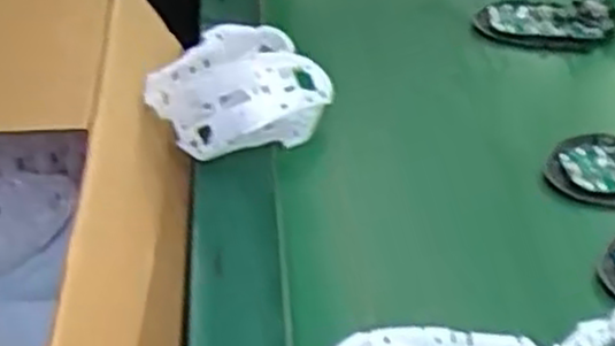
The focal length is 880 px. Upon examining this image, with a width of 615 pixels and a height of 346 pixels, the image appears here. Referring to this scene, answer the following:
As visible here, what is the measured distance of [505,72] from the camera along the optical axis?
2.269 feet

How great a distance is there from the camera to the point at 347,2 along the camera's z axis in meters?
1.138

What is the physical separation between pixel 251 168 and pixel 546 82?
9.51 inches

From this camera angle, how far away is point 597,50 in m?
0.723

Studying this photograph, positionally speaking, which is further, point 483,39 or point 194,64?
point 483,39

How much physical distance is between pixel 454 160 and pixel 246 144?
14.5cm

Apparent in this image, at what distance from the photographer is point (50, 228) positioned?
2.156 feet

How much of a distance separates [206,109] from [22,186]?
0.578ft

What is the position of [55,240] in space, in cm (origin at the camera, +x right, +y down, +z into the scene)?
(-18.5, 5.0, 64.7)

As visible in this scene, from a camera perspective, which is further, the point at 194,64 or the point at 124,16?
the point at 124,16

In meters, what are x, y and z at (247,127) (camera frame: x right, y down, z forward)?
(-0.041, -0.031, 0.604)

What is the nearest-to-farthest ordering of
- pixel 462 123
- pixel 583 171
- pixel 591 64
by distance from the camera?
pixel 583 171 < pixel 462 123 < pixel 591 64

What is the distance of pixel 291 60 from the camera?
63.2 cm

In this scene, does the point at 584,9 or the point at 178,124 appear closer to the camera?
the point at 178,124

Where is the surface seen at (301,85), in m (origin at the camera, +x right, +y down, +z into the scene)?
(-0.004, -0.062, 0.628)

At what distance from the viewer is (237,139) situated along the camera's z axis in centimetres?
61.0

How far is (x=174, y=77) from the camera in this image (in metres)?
0.656

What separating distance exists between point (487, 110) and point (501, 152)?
0.048 meters

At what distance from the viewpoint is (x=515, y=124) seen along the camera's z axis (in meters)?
0.637

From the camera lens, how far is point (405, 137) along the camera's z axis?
0.646 meters

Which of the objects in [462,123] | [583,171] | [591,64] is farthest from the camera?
[591,64]

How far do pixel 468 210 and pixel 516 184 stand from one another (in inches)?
1.48

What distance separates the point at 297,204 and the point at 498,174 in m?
0.139
